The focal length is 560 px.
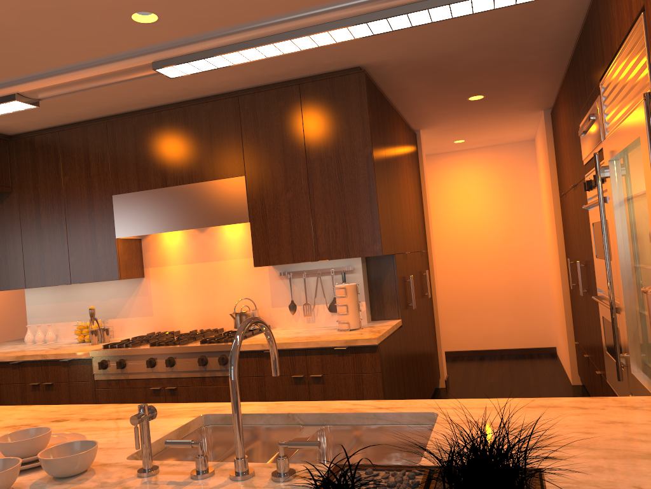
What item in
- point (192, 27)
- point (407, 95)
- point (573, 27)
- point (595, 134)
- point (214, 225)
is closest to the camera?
point (192, 27)

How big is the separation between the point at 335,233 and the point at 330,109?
0.80 m

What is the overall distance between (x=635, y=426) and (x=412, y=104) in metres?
3.69

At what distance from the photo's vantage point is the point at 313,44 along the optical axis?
1.19 metres

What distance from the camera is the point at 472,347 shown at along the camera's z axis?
7090 mm

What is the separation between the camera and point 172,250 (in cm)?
434

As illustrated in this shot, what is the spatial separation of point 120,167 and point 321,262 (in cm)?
163

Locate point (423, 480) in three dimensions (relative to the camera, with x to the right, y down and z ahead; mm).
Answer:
(173, 417, 998)

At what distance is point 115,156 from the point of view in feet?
13.6

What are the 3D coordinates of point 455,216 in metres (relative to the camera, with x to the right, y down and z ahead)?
(1.65, -0.35, 7.15)

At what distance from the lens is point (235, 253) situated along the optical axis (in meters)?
4.18

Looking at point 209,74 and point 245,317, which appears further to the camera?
point 245,317

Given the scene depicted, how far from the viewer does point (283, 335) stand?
3.68 meters

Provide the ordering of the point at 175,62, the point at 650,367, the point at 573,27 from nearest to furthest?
the point at 175,62, the point at 650,367, the point at 573,27

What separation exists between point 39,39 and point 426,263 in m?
3.76

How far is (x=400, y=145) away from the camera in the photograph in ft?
15.2

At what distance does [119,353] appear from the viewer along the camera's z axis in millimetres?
3681

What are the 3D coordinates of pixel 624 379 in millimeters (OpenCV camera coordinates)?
(1553, 701, 2927)

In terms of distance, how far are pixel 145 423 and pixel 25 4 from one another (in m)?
2.02

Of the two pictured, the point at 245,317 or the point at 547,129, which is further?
the point at 547,129

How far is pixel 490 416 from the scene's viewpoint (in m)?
1.52

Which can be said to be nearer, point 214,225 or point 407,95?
point 214,225

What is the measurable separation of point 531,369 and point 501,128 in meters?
2.60
